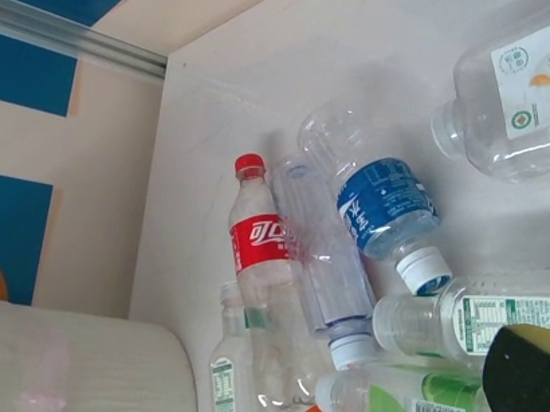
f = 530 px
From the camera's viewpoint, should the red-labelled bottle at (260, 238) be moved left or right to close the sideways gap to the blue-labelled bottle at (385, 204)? right
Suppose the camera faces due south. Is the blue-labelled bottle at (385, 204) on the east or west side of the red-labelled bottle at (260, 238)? west
